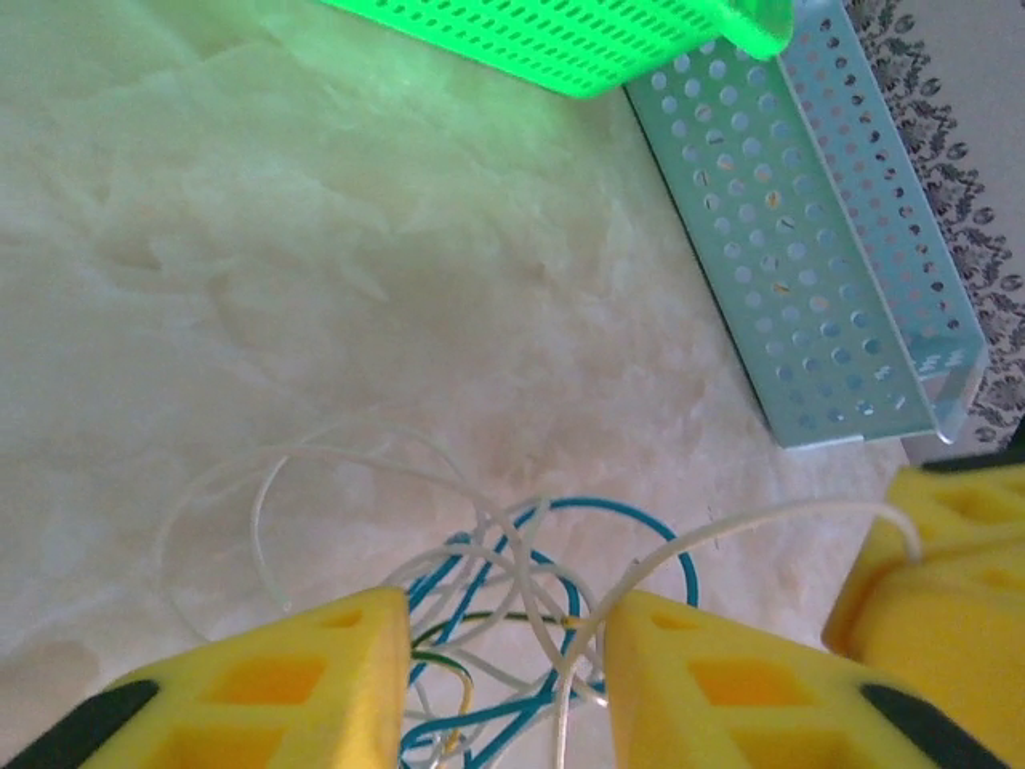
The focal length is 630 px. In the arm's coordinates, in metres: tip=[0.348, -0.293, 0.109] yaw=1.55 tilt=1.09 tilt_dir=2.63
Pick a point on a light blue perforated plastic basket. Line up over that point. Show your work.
Light blue perforated plastic basket: at (827, 263)
Going straight down, the gripper lands at: (259, 641)
Gap right in the picture ≈ 0.227 m
Gap up in the picture ≈ 0.185 m
Picture right, in the arm's axes = (cos(yaw), sin(yaw)) = (cos(1.55), sin(1.55)) = (0.021, 1.000)
Picture up, in the arm's axes = (-sin(yaw), cos(yaw)) = (-1.000, 0.021)
Move = gap right × picture right + gap up × picture up = 0.227 × (0.021, 1.000) + 0.185 × (-1.000, 0.021) = (-0.180, 0.231) m
Target = tip + move = (0.348, -0.293) + (-0.180, 0.231) = (0.168, -0.062) m
Distance to move = √((-0.180)² + 0.231²) = 0.293 m
Lined up already (within 0.02 m)? 0.293 ≥ 0.02, so no
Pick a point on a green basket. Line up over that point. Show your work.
Green basket: at (582, 48)
Going straight down, the gripper lands at: (259, 641)
Gap right in the picture ≈ 0.075 m
Gap up in the picture ≈ 0.234 m
Picture right, in the arm's axes = (cos(yaw), sin(yaw)) = (cos(1.55), sin(1.55)) = (0.021, 1.000)
Picture up, in the arm's axes = (-sin(yaw), cos(yaw)) = (-1.000, 0.021)
Move = gap right × picture right + gap up × picture up = 0.075 × (0.021, 1.000) + 0.234 × (-1.000, 0.021) = (-0.232, 0.080) m
Target = tip + move = (0.348, -0.293) + (-0.232, 0.080) = (0.116, -0.213) m
Distance to move = √((-0.232)² + 0.080²) = 0.245 m
Lined up already (within 0.02 m)? 0.245 ≥ 0.02, so no
